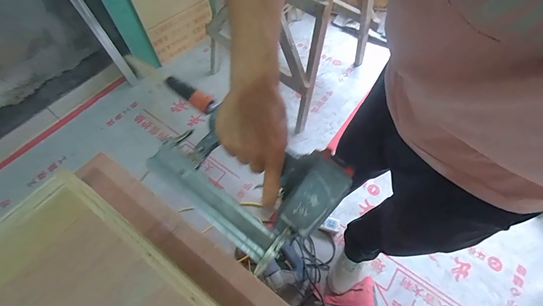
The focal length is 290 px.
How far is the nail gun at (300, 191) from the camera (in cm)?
39.5
